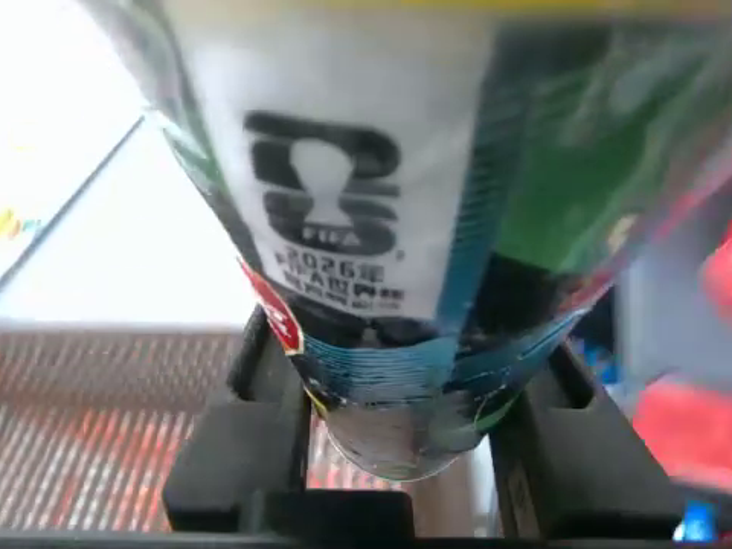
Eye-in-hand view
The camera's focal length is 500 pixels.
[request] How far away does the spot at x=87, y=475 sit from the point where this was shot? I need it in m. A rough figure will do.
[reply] 0.36
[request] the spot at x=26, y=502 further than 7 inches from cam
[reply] Yes.
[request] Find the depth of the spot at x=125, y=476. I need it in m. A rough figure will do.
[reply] 0.36
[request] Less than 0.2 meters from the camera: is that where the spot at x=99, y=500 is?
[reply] No.
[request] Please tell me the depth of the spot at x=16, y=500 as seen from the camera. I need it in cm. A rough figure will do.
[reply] 36
